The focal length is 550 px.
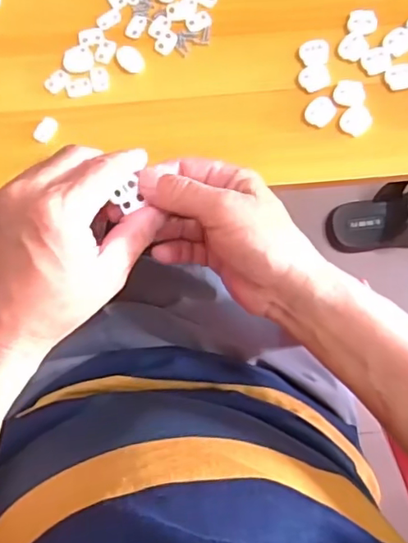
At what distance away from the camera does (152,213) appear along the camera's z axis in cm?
35.4

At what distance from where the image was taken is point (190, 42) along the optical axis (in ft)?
1.433

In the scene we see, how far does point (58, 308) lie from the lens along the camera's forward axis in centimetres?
31.7

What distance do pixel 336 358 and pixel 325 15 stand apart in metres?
0.272

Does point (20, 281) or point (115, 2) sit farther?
point (115, 2)

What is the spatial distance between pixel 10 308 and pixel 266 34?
0.926 feet

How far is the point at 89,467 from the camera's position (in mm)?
324

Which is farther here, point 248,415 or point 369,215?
point 369,215

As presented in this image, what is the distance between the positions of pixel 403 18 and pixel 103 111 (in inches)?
9.51

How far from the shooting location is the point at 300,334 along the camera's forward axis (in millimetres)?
347

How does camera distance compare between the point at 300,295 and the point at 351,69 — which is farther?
the point at 351,69

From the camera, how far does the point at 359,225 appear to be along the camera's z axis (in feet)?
2.875

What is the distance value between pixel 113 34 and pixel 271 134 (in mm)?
146

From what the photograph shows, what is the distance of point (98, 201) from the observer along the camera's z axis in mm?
326

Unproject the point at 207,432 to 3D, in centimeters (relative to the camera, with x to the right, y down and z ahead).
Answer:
(0.3, 10.2, 34.5)

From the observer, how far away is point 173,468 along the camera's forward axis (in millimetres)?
306

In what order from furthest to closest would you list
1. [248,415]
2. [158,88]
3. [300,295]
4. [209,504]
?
[158,88] → [248,415] → [300,295] → [209,504]

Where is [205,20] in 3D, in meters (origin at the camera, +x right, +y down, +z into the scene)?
(0.002, -0.194, 0.439)

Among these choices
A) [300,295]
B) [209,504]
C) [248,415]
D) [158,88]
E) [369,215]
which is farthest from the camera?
[369,215]

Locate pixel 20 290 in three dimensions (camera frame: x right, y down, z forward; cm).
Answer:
(-9.9, 1.1, 31.2)

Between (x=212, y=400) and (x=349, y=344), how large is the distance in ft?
0.386

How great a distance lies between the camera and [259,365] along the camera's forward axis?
457 mm

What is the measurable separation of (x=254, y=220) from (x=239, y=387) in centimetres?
15.7
